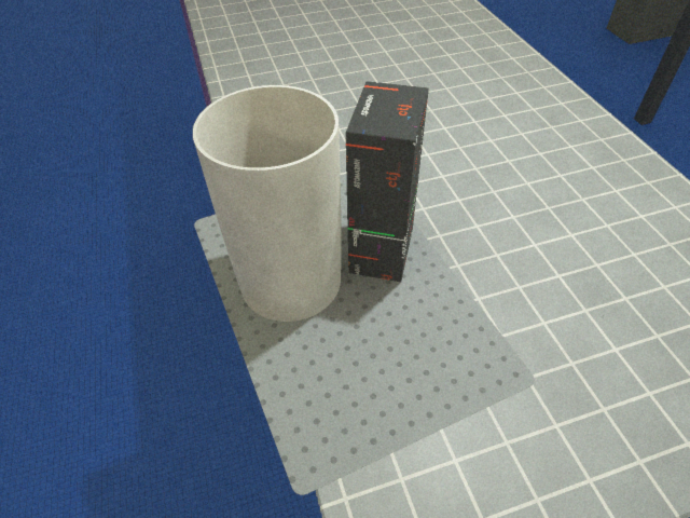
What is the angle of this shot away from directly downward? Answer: About 41°
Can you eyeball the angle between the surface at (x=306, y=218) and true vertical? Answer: About 0°
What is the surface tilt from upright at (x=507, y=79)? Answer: About 90°
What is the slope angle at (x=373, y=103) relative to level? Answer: About 0°
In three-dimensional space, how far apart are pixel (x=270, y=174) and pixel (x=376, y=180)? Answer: About 131 millimeters
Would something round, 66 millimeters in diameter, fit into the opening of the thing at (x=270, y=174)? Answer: Yes
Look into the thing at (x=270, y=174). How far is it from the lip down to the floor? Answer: About 219 millimeters
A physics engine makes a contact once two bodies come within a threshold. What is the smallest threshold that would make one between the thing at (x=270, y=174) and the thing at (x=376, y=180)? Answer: About 6 millimeters
